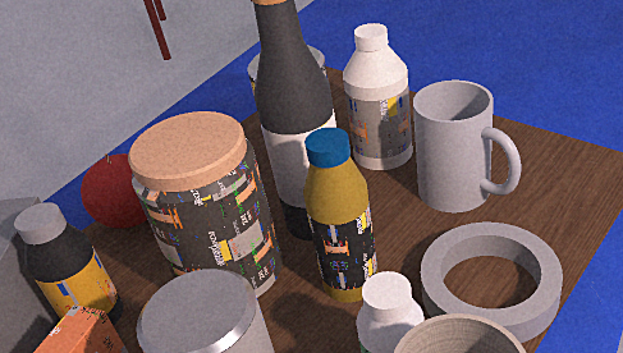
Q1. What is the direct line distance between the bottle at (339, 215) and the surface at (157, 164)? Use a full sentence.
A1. The straight-line distance between the bottle at (339, 215) and the surface at (157, 164) is 12.9 cm.

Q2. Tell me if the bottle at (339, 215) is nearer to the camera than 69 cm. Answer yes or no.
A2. Yes

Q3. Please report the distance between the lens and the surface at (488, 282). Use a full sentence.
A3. The distance from the camera to the surface at (488, 282) is 47.8 cm.

